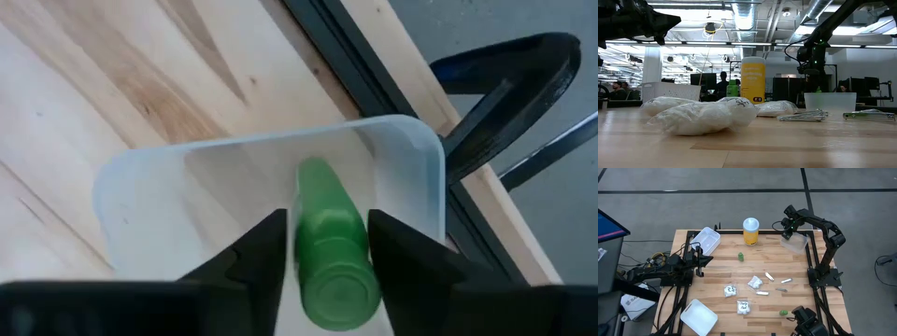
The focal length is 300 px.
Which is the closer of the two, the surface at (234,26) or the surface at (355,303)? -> The surface at (355,303).
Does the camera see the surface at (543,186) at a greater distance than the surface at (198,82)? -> Yep.
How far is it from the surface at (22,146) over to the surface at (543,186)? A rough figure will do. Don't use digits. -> One hundred forty centimetres.
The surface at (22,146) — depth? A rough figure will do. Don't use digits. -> Sixteen centimetres.
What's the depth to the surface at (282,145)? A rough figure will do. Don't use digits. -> Seventeen centimetres.
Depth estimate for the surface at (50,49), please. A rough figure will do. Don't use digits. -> Fifteen centimetres.
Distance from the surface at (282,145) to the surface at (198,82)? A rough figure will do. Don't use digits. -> Six centimetres.
